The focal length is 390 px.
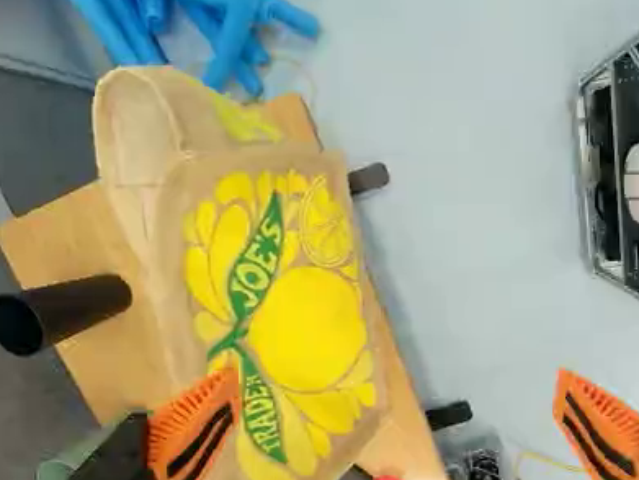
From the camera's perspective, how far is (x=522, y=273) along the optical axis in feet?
3.902

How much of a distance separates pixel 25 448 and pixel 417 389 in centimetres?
106.7

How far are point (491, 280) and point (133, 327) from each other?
1.009 meters

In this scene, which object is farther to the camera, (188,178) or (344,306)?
(344,306)

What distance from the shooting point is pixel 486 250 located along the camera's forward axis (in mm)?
1218

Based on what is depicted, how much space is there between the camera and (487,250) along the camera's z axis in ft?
3.991

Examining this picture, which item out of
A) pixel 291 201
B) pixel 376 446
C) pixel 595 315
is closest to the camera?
pixel 291 201

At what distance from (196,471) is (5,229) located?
0.826 meters

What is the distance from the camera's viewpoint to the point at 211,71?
1.229m

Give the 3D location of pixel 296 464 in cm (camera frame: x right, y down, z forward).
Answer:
(-2.8, 25.7, 43.1)

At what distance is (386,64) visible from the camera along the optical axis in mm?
1252

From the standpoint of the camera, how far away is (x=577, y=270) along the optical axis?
1.133m

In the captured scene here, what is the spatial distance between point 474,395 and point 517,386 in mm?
156

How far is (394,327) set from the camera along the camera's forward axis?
134.3 centimetres

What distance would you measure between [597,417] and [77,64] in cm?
145.0

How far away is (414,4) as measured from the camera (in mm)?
1207

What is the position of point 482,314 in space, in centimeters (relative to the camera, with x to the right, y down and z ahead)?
(55.3, 25.2, 124.3)

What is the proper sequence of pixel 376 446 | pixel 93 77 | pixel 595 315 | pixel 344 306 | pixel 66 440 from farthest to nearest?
pixel 93 77 → pixel 595 315 → pixel 66 440 → pixel 376 446 → pixel 344 306

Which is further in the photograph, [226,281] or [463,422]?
[463,422]

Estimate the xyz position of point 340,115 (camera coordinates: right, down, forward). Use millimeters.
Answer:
(75, -389, 1316)

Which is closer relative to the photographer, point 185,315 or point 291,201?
point 185,315

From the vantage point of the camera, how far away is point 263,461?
1.361 ft
